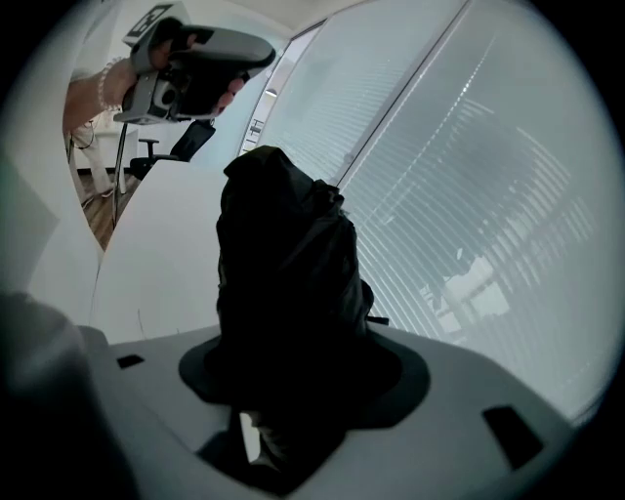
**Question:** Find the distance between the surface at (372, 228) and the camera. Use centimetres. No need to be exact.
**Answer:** Somewhere near 47 centimetres.

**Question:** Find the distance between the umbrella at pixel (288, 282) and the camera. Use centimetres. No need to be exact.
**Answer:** 7 centimetres from the camera.

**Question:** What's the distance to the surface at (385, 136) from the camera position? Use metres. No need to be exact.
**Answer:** 0.39 metres, roughly.

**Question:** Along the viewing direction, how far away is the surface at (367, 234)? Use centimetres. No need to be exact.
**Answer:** It's about 48 centimetres away.

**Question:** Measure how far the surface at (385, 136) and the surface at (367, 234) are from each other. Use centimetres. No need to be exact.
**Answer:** roughly 34 centimetres

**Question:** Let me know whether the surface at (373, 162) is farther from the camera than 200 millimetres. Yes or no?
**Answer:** Yes.

